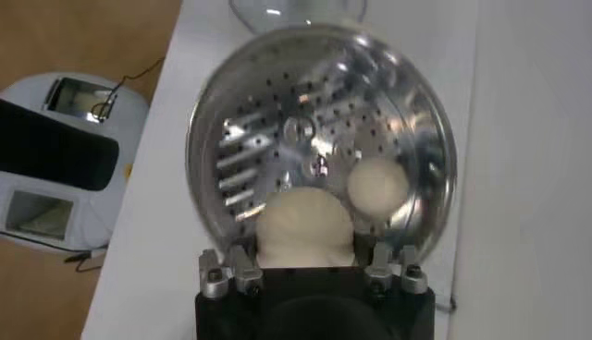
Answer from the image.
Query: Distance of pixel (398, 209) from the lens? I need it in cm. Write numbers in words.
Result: Thirty-seven centimetres
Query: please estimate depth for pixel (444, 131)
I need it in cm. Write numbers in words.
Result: Thirty-five centimetres
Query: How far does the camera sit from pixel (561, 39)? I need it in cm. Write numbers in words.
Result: Forty-five centimetres
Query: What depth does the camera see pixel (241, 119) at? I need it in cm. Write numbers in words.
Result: Thirty-eight centimetres
